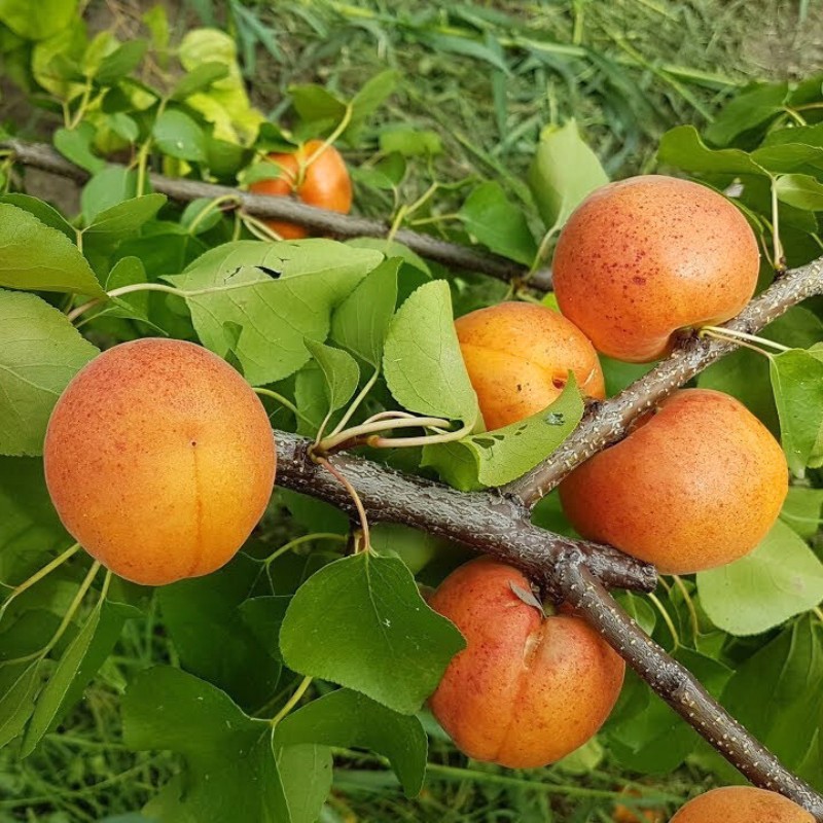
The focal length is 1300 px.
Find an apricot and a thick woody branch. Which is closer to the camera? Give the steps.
Apricot: at (159, 460), depth ≈ 25.7 cm
Thick woody branch: at (451, 514), depth ≈ 30.4 cm
Compare the depths: 25.7 < 30.4
Closer: apricot
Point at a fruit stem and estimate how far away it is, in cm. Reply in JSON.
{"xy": [379, 428], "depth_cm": 28.7}
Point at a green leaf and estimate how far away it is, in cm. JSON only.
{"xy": [271, 299], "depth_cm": 31.9}
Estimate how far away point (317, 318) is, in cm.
32.2
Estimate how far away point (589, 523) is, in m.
0.321
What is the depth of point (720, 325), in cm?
33.2
